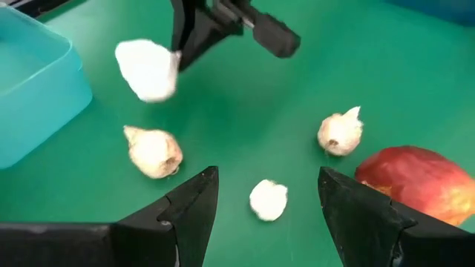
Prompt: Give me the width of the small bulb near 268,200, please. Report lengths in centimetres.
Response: 3.1 centimetres

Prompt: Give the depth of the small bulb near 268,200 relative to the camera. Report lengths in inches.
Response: 7.9 inches

